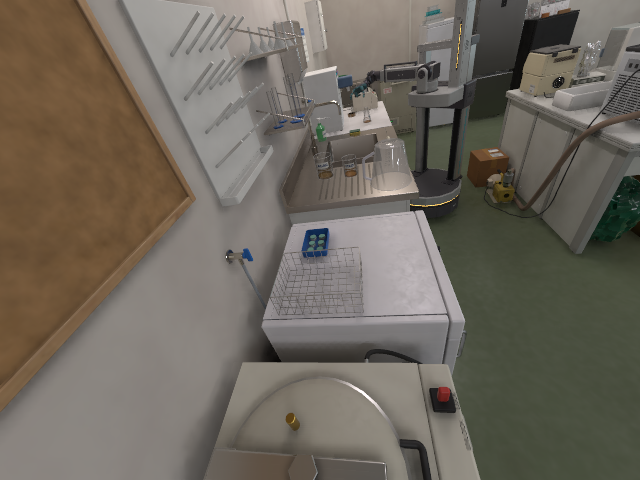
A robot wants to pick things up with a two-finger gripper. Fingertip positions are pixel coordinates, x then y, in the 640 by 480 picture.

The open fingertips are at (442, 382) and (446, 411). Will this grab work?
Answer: Yes

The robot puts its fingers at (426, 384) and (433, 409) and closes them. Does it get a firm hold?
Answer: No

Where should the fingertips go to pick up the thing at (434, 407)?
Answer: [[428, 387], [459, 403]]

